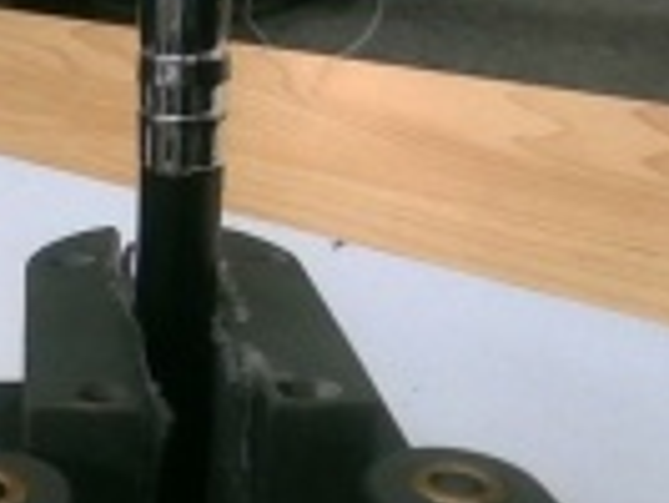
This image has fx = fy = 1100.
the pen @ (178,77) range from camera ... 0.09 m
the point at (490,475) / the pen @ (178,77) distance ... 0.04 m
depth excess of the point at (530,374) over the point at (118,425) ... 0.20 m
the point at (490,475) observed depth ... 0.08 m
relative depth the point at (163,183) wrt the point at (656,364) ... -0.18 m
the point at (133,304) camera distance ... 0.10 m
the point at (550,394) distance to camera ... 0.28 m
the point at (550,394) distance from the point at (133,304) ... 0.19 m
